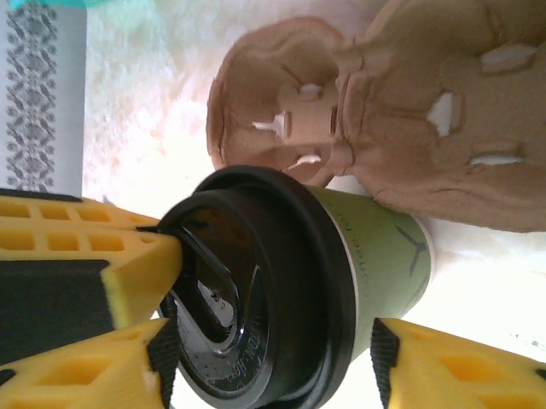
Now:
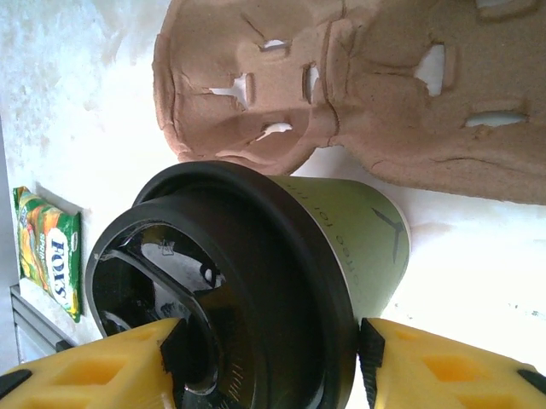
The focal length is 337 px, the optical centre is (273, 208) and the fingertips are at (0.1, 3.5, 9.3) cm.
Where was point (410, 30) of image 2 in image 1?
[421, 80]
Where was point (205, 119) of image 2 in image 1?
[247, 149]
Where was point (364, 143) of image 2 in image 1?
[372, 174]
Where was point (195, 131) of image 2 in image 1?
[238, 158]
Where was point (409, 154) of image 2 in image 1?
[409, 184]
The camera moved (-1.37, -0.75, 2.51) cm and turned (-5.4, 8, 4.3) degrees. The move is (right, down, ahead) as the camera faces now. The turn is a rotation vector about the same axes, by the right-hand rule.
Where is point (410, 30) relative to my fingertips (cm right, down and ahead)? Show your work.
Same point in image 1: (421, 80)
Lens distortion: small
With the camera's turn undone = (421, 80) rotated by (5.4, -8, -4.3) degrees = (362, 40)
Disparity in x = 362 - 410 = -48 px
Pixels from centre = 362 - 273 = 89 px
Depth = (focal length * move right - pixels from centre * move ahead) / disparity = (337 * (-1.37) - 89 * 2.51) / (-48) = (-461.69 - 223.39) / (-48) = -685.08 / (-48) = 14.3 cm
Right of the camera: about 5.9 cm
Down from the camera: about -7.7 cm
Offset = (right, down, depth) - fingertips = (5.9, -7.7, 14.3) - (0.1, 3.5, 9.3) = (5.8, -11.2, 5.0) cm
Is that point where the fingertips would close? no
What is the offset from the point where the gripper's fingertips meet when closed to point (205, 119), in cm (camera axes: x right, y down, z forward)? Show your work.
Same point in image 1: (247, 149)
Lens distortion: small
With the camera's turn undone = (247, 149) rotated by (5.4, -8, -4.3) degrees = (192, 118)
Disparity in x = 192 - 205 = -13 px
Pixels from centre = 192 - 273 = -81 px
Depth = (focal length * move right - pixels from centre * move ahead) / disparity = (337 * (-1.37) - (-81) * 2.51) / (-13) = (-461.69 - (-203.31)) / (-13) = -258.38 / (-13) = 19.9 cm
Right of the camera = (x - centre x) * depth / focal length = (205 - 273) * 19.9 / 337 = -4.0 cm
Down from the camera = (y - centre y) * depth / focal length = (119 - 208) * 19.9 / 337 = -5.3 cm
Offset = (right, down, depth) - fingertips = (-4.0, -5.3, 19.9) - (0.1, 3.5, 9.3) = (-4.1, -8.8, 10.6) cm
Is that point where the fingertips would close? no
